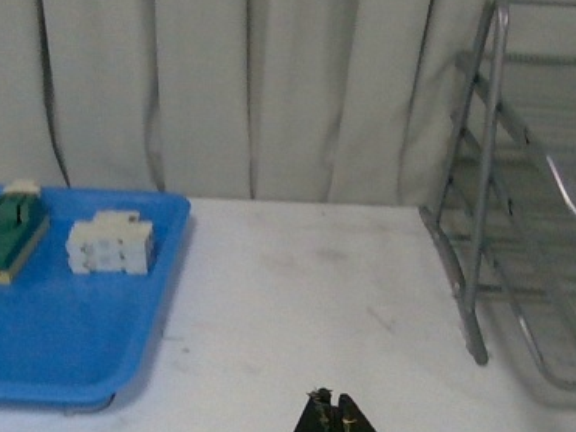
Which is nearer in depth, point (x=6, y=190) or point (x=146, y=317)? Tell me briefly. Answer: Point (x=146, y=317) is nearer the lens.
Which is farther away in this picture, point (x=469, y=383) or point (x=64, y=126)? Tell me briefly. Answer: Point (x=64, y=126).
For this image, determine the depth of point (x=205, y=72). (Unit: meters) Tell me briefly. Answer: The camera is 0.667 metres from point (x=205, y=72).
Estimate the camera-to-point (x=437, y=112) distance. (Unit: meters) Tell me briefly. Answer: 0.687 metres from the camera.
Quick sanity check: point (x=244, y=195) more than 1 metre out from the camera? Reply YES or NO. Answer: NO.
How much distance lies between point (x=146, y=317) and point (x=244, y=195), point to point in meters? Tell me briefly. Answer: I get 0.285 metres.
